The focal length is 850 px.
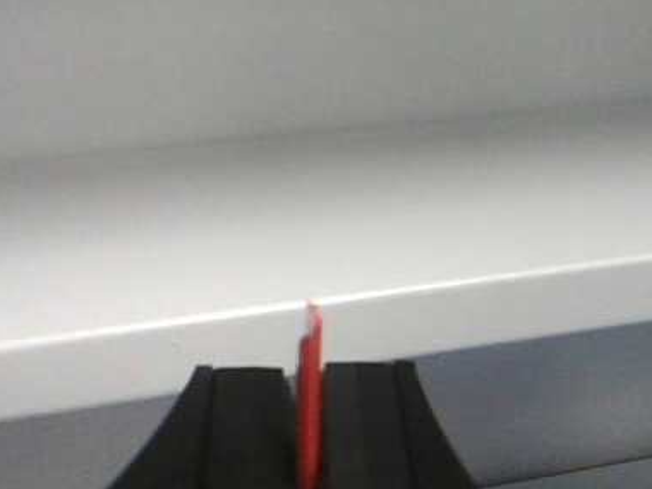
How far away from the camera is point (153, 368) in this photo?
201mm

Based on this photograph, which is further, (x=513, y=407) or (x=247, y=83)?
(x=513, y=407)

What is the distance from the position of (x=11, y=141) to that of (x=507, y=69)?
13.04 inches

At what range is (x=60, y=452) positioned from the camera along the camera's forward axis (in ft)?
1.845

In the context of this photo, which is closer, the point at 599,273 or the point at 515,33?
the point at 599,273

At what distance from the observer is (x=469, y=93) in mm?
581

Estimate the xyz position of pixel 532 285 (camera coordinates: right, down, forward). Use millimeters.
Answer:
(54, 11, 226)

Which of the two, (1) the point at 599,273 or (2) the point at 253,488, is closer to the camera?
(2) the point at 253,488

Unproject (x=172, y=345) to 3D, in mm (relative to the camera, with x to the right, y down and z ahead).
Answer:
(-36, 24, 200)

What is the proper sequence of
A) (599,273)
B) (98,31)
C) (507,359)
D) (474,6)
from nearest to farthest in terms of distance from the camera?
1. (599,273)
2. (98,31)
3. (474,6)
4. (507,359)

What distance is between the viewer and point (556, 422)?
65.0cm

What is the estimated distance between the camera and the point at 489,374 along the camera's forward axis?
0.626 meters

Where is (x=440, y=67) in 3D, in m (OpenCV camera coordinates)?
(0.077, -0.120, 0.571)

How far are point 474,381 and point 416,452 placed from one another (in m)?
0.543

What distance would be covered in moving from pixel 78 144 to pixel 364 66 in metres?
0.193

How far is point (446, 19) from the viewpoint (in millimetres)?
565

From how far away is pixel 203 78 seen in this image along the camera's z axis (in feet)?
1.751

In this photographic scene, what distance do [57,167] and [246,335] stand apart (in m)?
0.310

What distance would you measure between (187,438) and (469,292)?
0.448 feet

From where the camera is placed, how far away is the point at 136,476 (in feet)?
0.285

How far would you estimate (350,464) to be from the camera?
0.297 ft

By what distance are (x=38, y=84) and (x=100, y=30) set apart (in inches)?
1.99

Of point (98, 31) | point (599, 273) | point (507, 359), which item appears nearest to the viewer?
point (599, 273)
